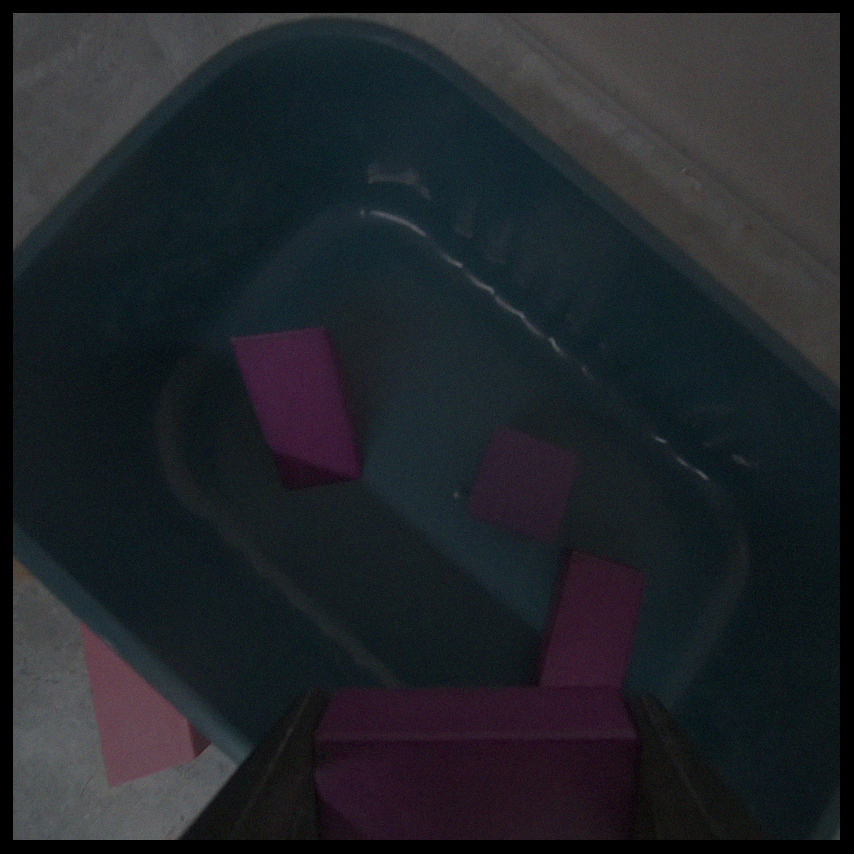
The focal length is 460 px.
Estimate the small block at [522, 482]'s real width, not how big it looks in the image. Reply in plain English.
In reality, the small block at [522, 482] is 3.2 cm wide.

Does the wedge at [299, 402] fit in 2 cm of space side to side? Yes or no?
no

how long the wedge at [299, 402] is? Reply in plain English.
Lengthwise, the wedge at [299, 402] comes in at around 5.4 cm.

